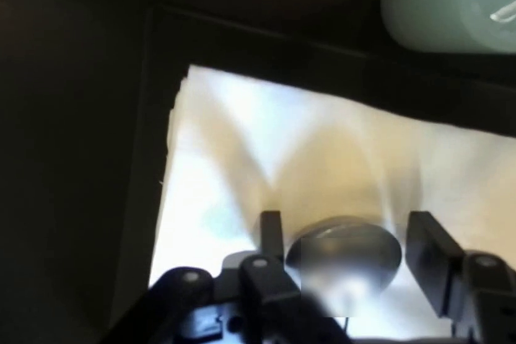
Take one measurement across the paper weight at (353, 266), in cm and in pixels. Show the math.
Real size: about 3.5 cm
Edge pixels: (311, 225), (380, 293)
Size in pixels = sqrt((380 - 311)^2 + (293 - 225)^2) = 97 px
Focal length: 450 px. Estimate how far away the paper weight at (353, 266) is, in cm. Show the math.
Depth = focal length * real size / size in pixels = 450 * 3.5 / 97 = 16.2 cm
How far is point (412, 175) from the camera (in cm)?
16.5
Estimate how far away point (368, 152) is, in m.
0.162
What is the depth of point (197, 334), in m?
0.115
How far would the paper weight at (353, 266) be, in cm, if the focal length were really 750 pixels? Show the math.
Depth = focal length * real size / size in pixels = 750 * 3.5 / 97 = 27.1 cm
